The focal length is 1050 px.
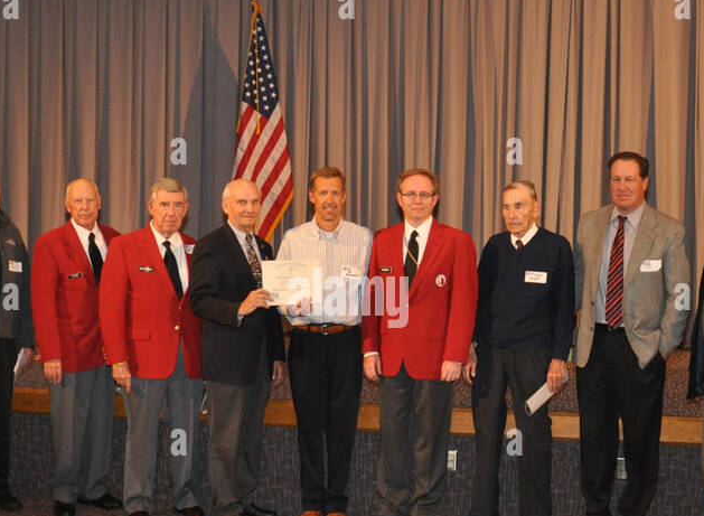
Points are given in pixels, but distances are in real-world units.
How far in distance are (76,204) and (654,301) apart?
2.92 metres

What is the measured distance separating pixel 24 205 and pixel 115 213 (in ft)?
3.06

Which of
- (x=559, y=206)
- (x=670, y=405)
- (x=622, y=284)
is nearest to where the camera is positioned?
(x=622, y=284)

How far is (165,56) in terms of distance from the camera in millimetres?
9595

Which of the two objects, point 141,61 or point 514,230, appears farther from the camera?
point 141,61

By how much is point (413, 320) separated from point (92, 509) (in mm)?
2071

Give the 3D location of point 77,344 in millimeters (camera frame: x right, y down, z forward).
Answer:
(-1412, 446, 5383)

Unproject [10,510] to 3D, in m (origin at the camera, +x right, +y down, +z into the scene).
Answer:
(-1.83, 1.36, 5.53)

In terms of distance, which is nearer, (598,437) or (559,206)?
(598,437)

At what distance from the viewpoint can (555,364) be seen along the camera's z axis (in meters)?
4.97

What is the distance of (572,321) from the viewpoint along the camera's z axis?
5031 millimetres

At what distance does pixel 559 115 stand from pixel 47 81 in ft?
15.4

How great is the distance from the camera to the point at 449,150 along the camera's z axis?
9079 millimetres

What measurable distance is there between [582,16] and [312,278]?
4.87 metres

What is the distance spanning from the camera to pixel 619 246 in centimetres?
495

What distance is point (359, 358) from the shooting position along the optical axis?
17.1ft

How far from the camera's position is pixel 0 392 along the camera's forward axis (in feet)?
18.1

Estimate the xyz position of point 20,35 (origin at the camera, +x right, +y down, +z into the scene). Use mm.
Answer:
(-3070, -2048, 9934)

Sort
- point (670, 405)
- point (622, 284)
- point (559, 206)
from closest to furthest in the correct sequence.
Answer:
point (622, 284), point (670, 405), point (559, 206)

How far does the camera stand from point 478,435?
16.8 ft

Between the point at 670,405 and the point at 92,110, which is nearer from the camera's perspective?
the point at 670,405

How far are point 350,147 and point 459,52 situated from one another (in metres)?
1.22

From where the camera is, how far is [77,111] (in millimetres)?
9850
